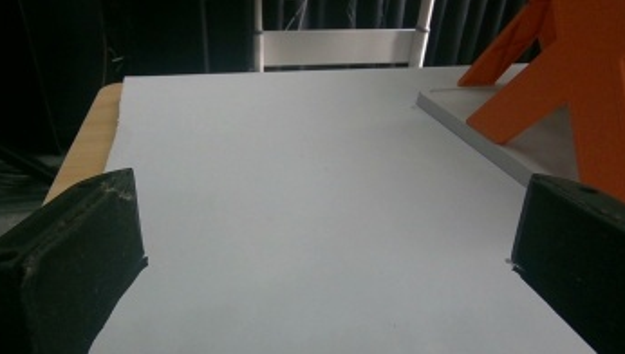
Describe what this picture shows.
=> Between two dark gripper fingers is a mostly empty table with a white covering, with an orange structure on a pale base at the right and a metal frame and dark curtain-like folds behind.
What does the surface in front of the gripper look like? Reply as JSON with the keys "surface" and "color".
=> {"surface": "table with a plain, flat covering", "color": "white"}
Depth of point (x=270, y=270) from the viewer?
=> Roughly 179 mm from the viewpoint.
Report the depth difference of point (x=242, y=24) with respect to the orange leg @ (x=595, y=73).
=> The gap is 963 mm.
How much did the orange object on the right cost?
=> The photo doesn't show what the orange object cost, so I can't tell.
